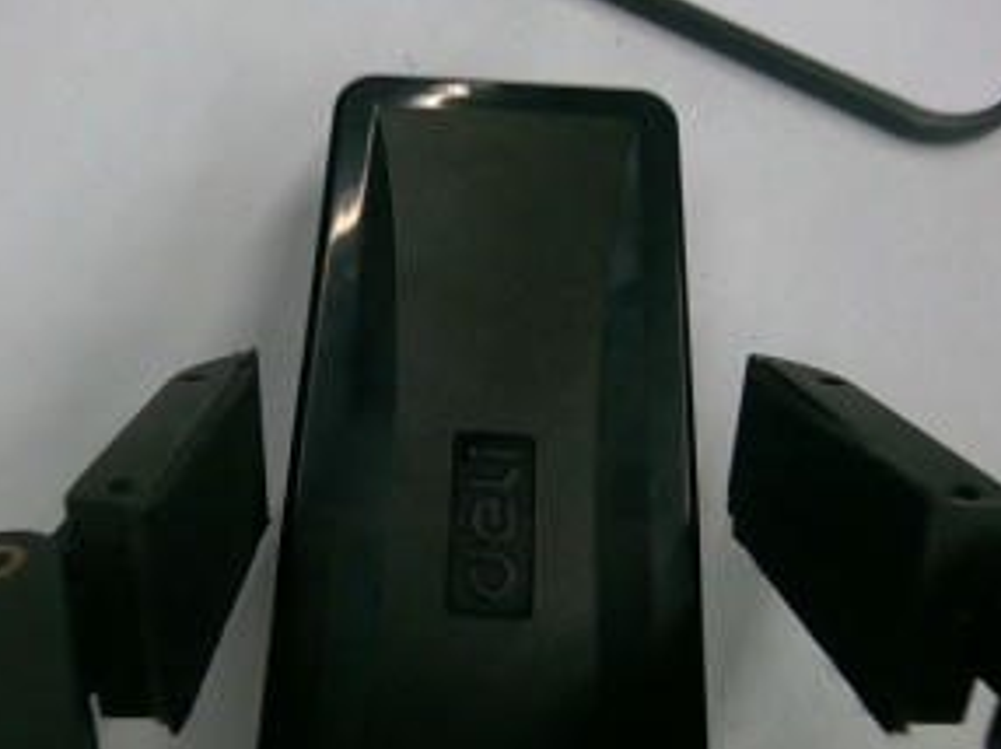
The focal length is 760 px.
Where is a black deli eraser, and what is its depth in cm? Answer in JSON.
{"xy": [488, 645], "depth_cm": 7.6}
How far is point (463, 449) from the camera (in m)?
0.081
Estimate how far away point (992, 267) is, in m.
0.133
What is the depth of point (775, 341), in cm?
12.9
